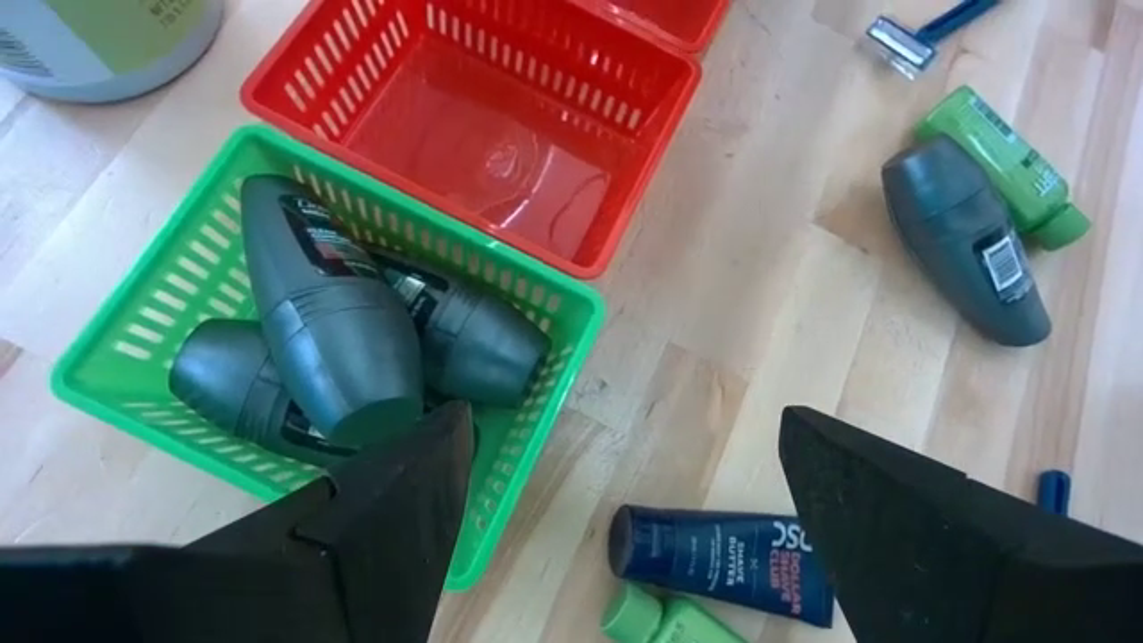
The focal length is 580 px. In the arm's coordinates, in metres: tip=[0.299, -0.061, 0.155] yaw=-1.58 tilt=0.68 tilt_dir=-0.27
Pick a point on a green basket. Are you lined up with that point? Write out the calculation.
Green basket: pixel (133, 365)
Going straight down, the gripper lands at: (533, 474)
Gap right in the image ≈ -0.148 m
Gap up in the image ≈ 0.035 m
Image right, in the arm's axes = (cos(yaw), sin(yaw)) = (cos(-1.58), sin(-1.58)) = (-0.009, -1.000)
Image up, in the arm's axes = (-sin(yaw), cos(yaw)) = (1.000, -0.009)
Move = gap right × image right + gap up × image up = -0.148 × (-0.009, -1.000) + 0.035 × (1.000, -0.009) = (0.036, 0.148) m
Goal = tip + move = (0.299, -0.061) + (0.036, 0.148) = (0.335, 0.087) m
Length of the move = √(0.036² + 0.148²) = 0.152 m
Lined up (within 0.02 m)? 0.152 ≥ 0.02, so no
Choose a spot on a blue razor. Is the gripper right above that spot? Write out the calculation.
Blue razor: pixel (920, 33)
Going straight down, the gripper lands at: (533, 474)
Gap right in the image ≈ 0.217 m
Gap up in the image ≈ 0.246 m
Image right, in the arm's axes = (cos(yaw), sin(yaw)) = (cos(-1.58), sin(-1.58)) = (-0.009, -1.000)
Image up, in the arm's axes = (-sin(yaw), cos(yaw)) = (1.000, -0.009)
Move = gap right × image right + gap up × image up = 0.217 × (-0.009, -1.000) + 0.246 × (1.000, -0.009) = (0.244, -0.219) m
Goal = tip + move = (0.299, -0.061) + (0.244, -0.219) = (0.543, -0.280) m
Length of the move = √(0.244² + (-0.219)²) = 0.328 m
Lined up (within 0.02 m)? 0.328 ≥ 0.02, so no
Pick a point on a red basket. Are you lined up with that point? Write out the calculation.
Red basket: pixel (483, 133)
Going straight down, the gripper lands at: (533, 474)
Gap right in the image ≈ -0.028 m
Gap up in the image ≈ 0.162 m
Image right, in the arm's axes = (cos(yaw), sin(yaw)) = (cos(-1.58), sin(-1.58)) = (-0.009, -1.000)
Image up, in the arm's axes = (-sin(yaw), cos(yaw)) = (1.000, -0.009)
Move = gap right × image right + gap up × image up = -0.028 × (-0.009, -1.000) + 0.162 × (1.000, -0.009) = (0.162, 0.027) m
Goal = tip + move = (0.299, -0.061) + (0.162, 0.027) = (0.461, -0.034) m
Length of the move = √(0.162² + 0.027²) = 0.164 m
Lined up (within 0.02 m)? 0.164 ≥ 0.02, so no
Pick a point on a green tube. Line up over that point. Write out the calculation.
Green tube: pixel (1009, 159)
Going straight down, the gripper lands at: (533, 474)
Gap right in the image ≈ 0.237 m
Gap up in the image ≈ 0.153 m
Image right, in the arm's axes = (cos(yaw), sin(yaw)) = (cos(-1.58), sin(-1.58)) = (-0.009, -1.000)
Image up, in the arm's axes = (-sin(yaw), cos(yaw)) = (1.000, -0.009)
Move = gap right × image right + gap up × image up = 0.237 × (-0.009, -1.000) + 0.153 × (1.000, -0.009) = (0.151, -0.238) m
Goal = tip + move = (0.299, -0.061) + (0.151, -0.238) = (0.450, -0.299) m
Length of the move = √(0.151² + (-0.238)²) = 0.282 m
Lined up before moving (within 0.02 m)? 0.282 ≥ 0.02, so no
